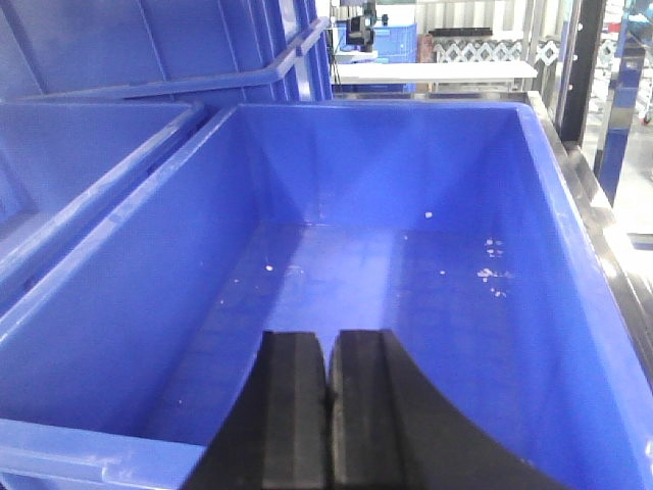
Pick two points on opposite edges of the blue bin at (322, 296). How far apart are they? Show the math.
Real size ≈ 36.1 cm
Edges: (24, 296), (611, 296)
Size in pixels = 611 − 24 = 587 px
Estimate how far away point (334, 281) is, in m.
0.578
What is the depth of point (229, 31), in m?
0.598
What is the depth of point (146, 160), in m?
0.503
